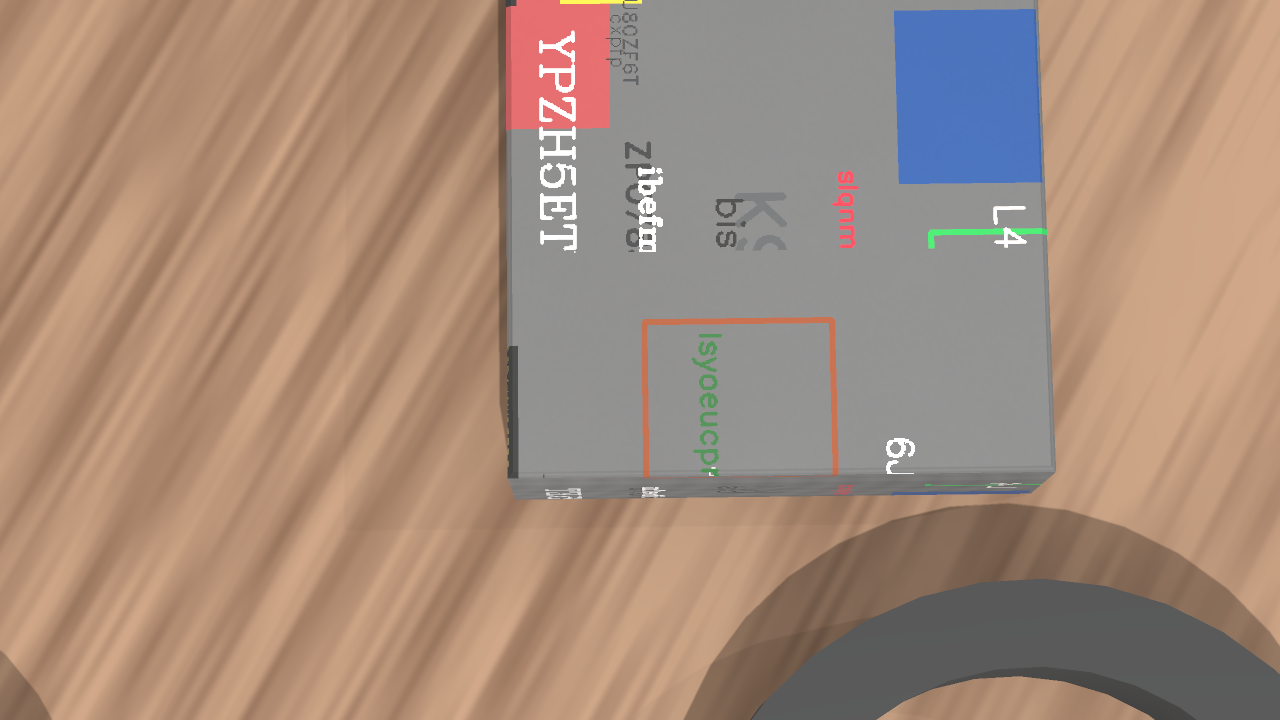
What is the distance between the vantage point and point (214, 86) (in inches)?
16.54

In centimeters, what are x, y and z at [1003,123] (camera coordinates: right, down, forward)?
(5.2, -3.4, 39.2)

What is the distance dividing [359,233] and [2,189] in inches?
2.17

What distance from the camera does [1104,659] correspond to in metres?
0.381

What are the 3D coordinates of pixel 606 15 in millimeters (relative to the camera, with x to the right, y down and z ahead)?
(-5, -50, 394)

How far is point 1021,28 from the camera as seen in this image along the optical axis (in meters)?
0.394

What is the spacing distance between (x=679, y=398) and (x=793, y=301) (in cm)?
2.1

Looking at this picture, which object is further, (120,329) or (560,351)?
(120,329)

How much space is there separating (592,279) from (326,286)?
49mm

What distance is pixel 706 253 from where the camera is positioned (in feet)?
1.275

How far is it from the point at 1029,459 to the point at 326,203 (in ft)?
0.376

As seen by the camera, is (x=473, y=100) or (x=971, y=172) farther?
(x=473, y=100)

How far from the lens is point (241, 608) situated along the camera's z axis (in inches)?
16.00

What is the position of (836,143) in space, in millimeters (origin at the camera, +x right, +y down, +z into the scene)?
(28, -31, 391)

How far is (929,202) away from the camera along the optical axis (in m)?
0.390

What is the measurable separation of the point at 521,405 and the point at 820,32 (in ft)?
0.227

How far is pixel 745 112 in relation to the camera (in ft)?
1.286

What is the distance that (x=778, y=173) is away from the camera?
39.1 centimetres

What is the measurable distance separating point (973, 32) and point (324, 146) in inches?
3.97

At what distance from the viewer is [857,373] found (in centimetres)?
38.6
